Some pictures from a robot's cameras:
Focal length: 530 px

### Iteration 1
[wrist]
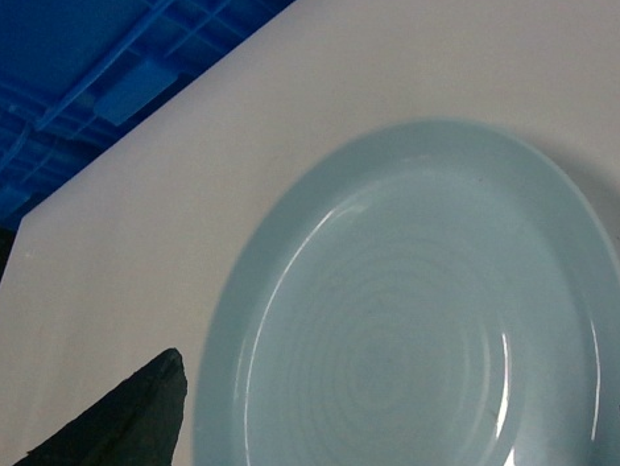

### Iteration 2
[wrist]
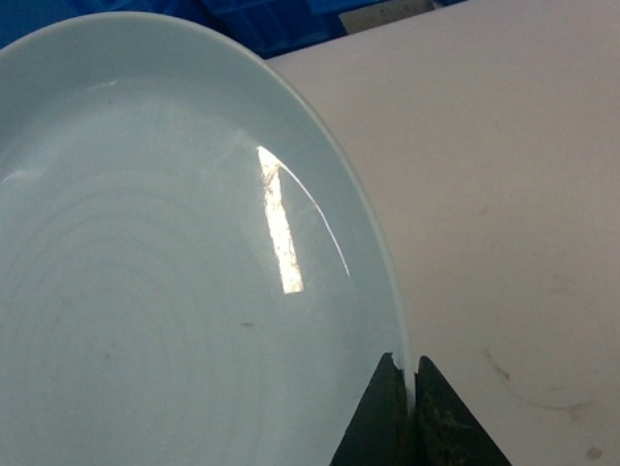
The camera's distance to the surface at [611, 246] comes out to 25 cm.
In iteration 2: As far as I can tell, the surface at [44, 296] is 15 cm from the camera.
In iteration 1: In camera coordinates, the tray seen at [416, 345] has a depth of 18 cm.
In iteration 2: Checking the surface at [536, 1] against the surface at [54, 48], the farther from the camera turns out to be the surface at [536, 1].
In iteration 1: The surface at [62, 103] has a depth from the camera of 50 cm.
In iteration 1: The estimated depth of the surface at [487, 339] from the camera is 16 cm.
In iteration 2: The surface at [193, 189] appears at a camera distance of 14 cm.
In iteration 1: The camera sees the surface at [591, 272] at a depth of 14 cm.
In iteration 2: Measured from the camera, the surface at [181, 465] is 13 cm away.
